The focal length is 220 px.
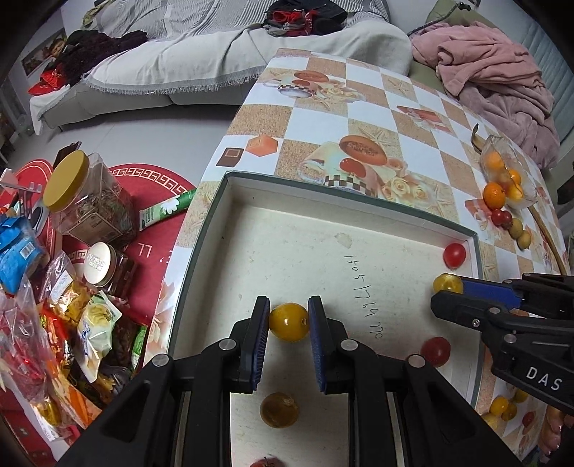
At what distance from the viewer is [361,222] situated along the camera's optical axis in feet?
0.535

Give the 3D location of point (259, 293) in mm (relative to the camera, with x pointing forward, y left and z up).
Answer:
(142, 19, -32)

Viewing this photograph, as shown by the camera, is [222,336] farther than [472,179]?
No

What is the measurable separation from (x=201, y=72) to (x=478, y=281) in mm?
988

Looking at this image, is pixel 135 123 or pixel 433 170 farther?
pixel 135 123

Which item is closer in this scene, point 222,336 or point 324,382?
point 324,382

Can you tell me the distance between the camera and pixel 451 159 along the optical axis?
0.225m

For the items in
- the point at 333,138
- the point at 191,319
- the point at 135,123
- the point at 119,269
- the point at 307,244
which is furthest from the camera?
the point at 135,123

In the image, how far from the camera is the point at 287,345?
13.0 centimetres

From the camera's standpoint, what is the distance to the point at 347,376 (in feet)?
0.219

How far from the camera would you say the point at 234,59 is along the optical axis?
22.70 inches

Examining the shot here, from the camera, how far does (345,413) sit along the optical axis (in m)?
0.113

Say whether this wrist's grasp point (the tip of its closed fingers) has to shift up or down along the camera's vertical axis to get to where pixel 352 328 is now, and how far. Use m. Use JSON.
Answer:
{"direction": "down", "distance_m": 0.021}

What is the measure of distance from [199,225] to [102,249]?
0.254m

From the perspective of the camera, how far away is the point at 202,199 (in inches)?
6.78

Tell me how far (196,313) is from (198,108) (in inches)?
50.73

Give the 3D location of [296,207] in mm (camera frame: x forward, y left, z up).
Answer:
(163, -6, 28)

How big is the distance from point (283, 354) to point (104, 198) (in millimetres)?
362

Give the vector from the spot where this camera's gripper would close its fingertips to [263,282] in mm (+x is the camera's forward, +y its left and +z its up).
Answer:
(15, 17, 10)

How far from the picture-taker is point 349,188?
18.6 cm

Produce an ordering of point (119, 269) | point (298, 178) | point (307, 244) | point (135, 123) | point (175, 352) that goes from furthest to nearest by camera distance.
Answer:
point (135, 123) > point (119, 269) > point (298, 178) > point (307, 244) > point (175, 352)

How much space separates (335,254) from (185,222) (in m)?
0.119

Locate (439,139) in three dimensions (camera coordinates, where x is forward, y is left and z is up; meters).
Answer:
(0.238, -0.216, 0.151)

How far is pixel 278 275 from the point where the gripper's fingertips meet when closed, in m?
0.024

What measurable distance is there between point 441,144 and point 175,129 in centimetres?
118.7

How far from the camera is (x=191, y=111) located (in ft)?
3.282

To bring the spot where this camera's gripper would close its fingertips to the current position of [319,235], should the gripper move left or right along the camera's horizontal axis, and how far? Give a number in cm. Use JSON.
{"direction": "right", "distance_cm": 2.3}
